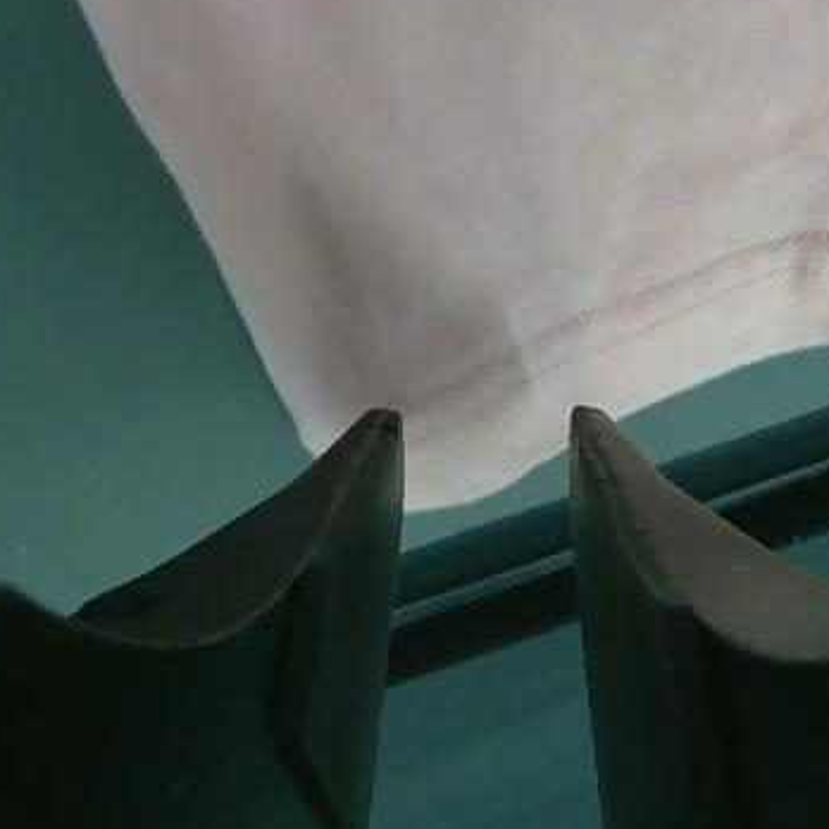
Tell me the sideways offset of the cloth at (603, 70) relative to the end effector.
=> right 18 millimeters
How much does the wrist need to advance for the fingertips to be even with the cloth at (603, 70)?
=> about 36 millimeters
